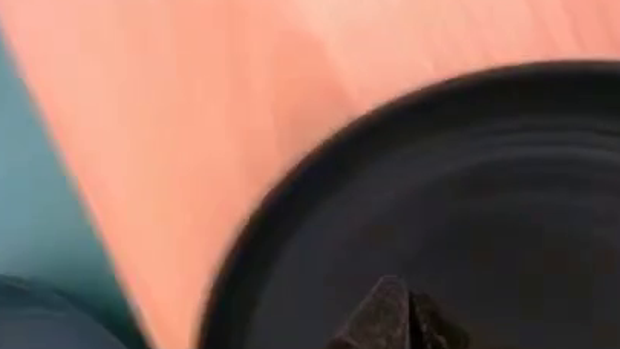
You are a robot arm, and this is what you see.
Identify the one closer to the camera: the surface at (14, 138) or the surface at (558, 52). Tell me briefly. It's the surface at (558, 52).
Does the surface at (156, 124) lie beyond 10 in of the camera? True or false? false
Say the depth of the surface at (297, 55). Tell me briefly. Somewhere near 6.2 in.
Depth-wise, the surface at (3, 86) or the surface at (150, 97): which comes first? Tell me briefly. The surface at (150, 97) is closest.
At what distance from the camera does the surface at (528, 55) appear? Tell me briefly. Around 5.6 in.
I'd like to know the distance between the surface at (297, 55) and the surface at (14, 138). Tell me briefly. The distance is about 6.0 in.
